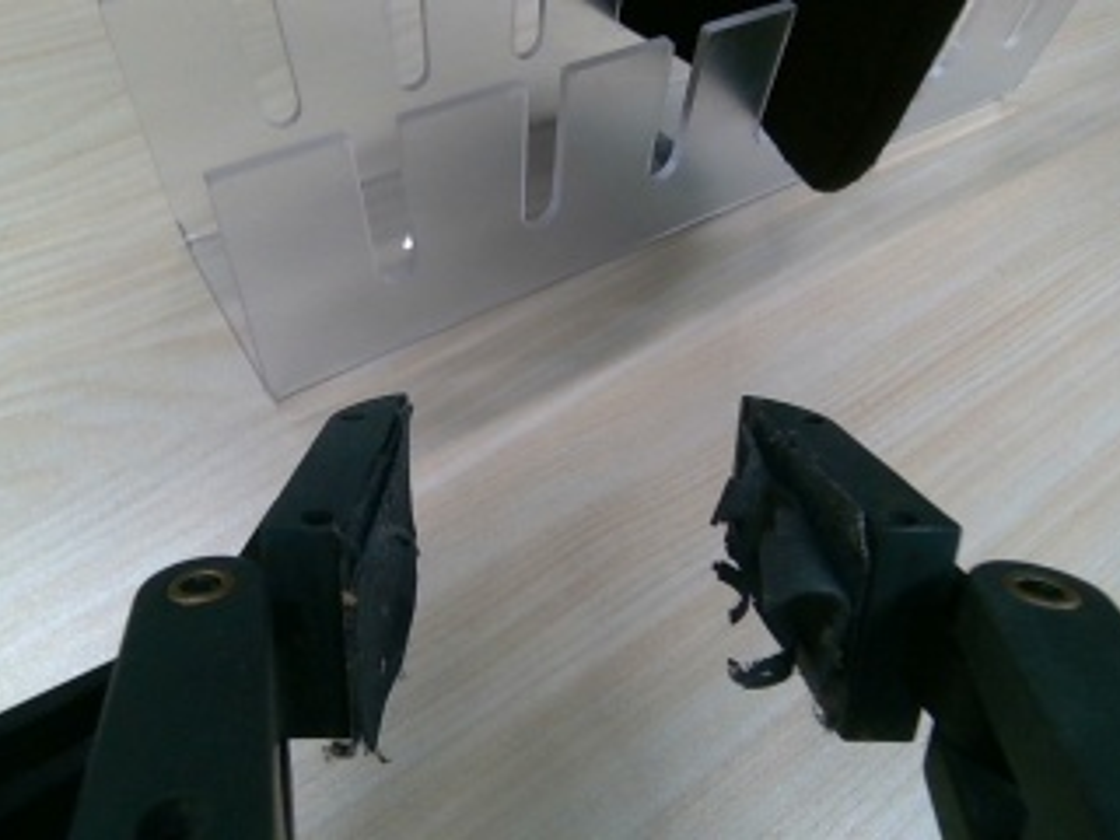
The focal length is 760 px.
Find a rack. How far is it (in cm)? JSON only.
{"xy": [470, 211], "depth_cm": 16.8}
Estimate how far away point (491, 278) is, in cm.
19.1
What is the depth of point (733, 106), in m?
0.19
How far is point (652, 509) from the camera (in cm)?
17.7
